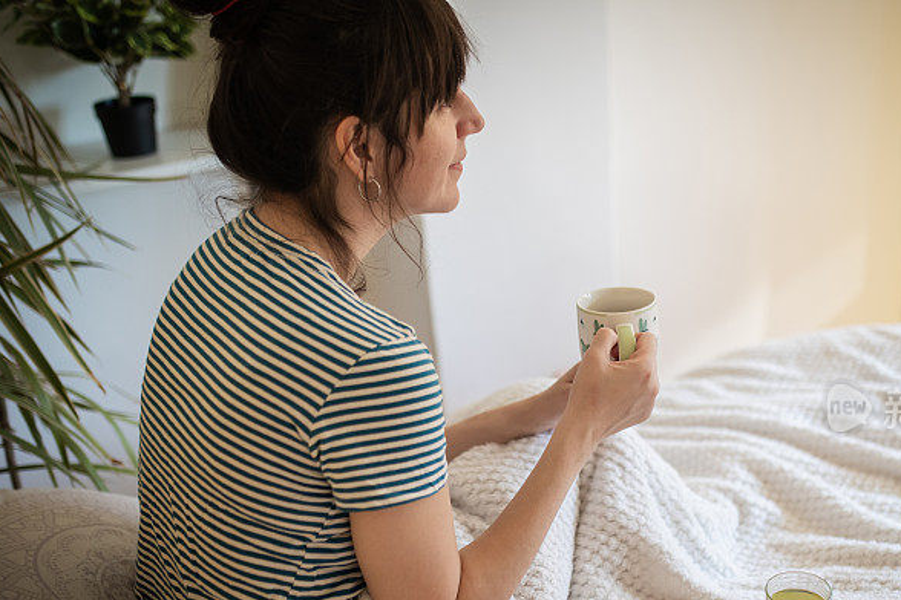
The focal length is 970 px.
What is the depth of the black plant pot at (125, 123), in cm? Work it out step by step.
Edges: (133, 95), (133, 159)
Actual size ≈ 13.0 cm
Apparent size = 159 − 95 = 64 px
Distance = focal length × actual size ÷ apparent size = 970 × 13.0 ÷ 64 = 197.0 cm
